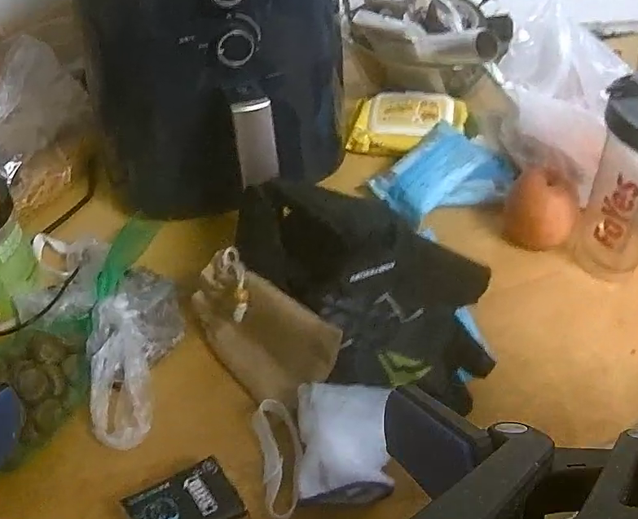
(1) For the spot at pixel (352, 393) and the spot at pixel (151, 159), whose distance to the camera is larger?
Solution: Looks like the spot at pixel (151, 159).
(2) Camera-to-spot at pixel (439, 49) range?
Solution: Roughly 597 mm from the viewpoint.
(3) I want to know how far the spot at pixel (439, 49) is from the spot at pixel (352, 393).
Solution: Roughly 380 mm.
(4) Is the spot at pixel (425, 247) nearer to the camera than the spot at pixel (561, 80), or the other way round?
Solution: Looks like the spot at pixel (425, 247).
